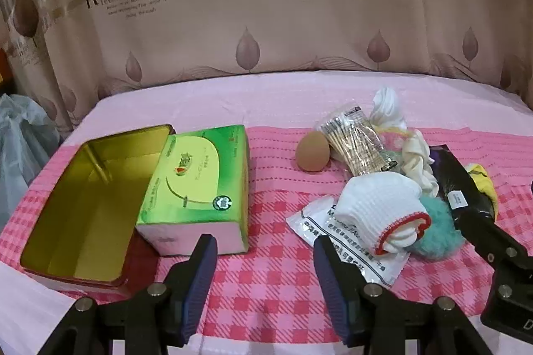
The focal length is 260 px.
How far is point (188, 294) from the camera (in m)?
0.076
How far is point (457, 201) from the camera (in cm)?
21.0
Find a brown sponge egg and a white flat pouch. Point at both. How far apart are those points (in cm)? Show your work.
Brown sponge egg: at (312, 153), depth: about 29.5 cm
White flat pouch: at (346, 247), depth: about 21.3 cm
Difference in the image plane: about 8.9 cm
Depth difference = 29.5 - 21.3 = 8.2 cm
Distance = sqrt(difference in the image plane^2 + depth difference^2) = sqrt(8.9^2 + 8.2^2) = 12.1 cm
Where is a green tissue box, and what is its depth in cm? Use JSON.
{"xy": [198, 192], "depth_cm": 21.2}
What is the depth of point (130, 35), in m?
0.469
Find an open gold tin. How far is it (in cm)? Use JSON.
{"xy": [81, 205], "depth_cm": 30.1}
